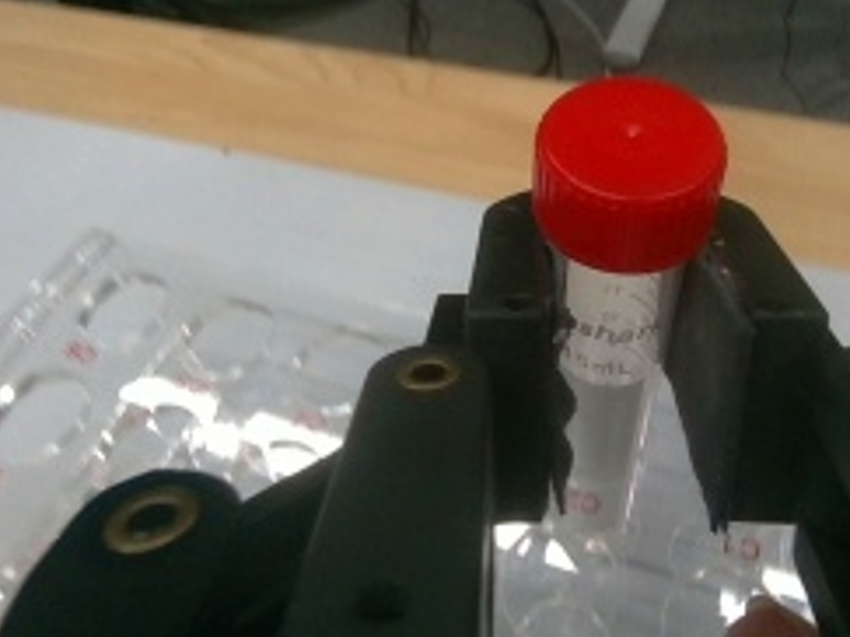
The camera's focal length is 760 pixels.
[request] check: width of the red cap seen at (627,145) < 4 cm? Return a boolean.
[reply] True
